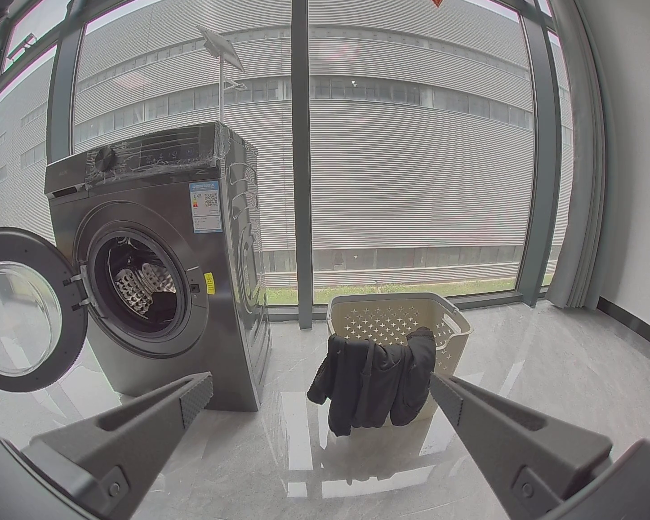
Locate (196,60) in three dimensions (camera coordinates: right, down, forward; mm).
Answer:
(-649, -1021, 854)

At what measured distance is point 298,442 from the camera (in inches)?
23.19

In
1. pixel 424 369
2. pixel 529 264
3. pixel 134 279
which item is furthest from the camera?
pixel 529 264

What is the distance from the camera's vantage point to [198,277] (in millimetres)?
515

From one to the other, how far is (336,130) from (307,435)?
121.2 centimetres

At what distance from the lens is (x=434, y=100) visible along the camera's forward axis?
98.8cm

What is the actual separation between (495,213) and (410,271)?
25.39 inches

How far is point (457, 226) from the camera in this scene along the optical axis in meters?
1.21

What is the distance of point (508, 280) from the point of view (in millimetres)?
1380

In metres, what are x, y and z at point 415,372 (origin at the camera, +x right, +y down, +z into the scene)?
(0.211, 0.260, 0.491)

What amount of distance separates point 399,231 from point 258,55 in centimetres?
115.0

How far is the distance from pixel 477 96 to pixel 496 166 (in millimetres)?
417

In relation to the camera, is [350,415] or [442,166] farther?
[442,166]

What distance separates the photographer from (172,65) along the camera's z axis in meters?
0.84

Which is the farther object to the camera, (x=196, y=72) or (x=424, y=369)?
(x=196, y=72)

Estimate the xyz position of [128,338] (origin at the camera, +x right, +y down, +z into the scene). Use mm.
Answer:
(-603, 244, 558)

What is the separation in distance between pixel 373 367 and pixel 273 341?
0.70 m

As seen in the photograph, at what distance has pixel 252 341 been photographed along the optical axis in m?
0.68

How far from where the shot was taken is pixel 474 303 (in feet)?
4.38

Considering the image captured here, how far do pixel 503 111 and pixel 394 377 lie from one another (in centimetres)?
153.7

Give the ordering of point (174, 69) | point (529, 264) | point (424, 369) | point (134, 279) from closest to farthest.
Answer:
point (424, 369) → point (134, 279) → point (174, 69) → point (529, 264)

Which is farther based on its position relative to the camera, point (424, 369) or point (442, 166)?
point (442, 166)

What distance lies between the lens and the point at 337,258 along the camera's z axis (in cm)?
121.7
